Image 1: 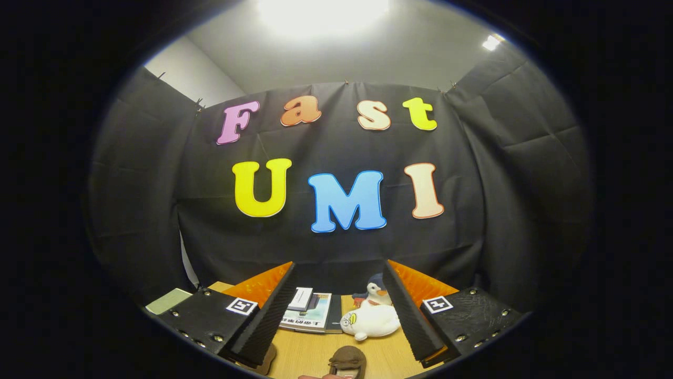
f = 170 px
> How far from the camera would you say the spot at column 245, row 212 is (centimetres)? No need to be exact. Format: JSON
{"answer_cm": 79}
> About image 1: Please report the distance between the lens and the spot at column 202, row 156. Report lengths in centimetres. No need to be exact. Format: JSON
{"answer_cm": 85}
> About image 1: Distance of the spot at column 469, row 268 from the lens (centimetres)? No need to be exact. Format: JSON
{"answer_cm": 64}
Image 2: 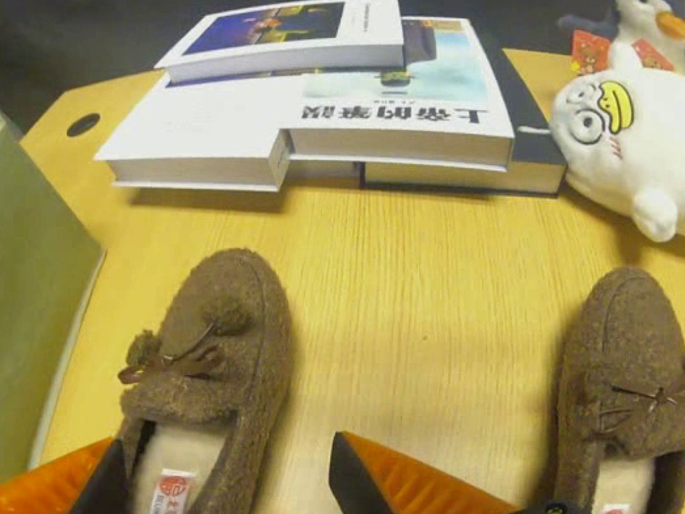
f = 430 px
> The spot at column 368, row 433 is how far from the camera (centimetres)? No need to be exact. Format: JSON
{"answer_cm": 23}
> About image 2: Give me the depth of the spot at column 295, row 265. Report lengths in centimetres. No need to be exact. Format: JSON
{"answer_cm": 31}
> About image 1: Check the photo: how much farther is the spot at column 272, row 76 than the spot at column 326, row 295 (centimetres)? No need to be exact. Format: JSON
{"answer_cm": 163}
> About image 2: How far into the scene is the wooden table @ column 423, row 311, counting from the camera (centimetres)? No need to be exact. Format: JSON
{"answer_cm": 28}
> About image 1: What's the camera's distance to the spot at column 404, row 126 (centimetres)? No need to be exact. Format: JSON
{"answer_cm": 86}
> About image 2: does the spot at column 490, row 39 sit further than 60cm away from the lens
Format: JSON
{"answer": false}
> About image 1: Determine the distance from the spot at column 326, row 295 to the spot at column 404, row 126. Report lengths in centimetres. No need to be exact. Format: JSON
{"answer_cm": 104}
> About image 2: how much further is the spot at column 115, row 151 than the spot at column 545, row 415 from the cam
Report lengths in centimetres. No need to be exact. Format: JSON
{"answer_cm": 9}
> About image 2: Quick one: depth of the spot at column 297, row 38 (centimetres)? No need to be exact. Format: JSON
{"answer_cm": 35}
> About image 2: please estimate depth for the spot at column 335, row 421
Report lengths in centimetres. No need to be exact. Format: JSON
{"answer_cm": 24}
